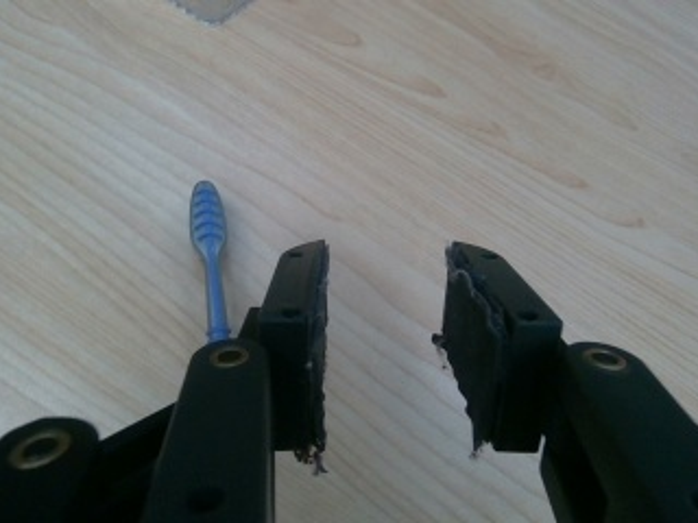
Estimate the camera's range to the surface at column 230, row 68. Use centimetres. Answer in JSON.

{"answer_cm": 22}

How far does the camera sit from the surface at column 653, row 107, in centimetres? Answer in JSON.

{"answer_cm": 27}

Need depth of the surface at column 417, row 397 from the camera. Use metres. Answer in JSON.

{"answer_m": 0.18}

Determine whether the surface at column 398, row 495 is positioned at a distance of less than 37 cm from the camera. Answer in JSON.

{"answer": true}

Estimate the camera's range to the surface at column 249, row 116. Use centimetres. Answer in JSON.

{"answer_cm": 21}

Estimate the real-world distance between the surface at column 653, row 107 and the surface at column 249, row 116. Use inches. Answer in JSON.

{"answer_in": 9}

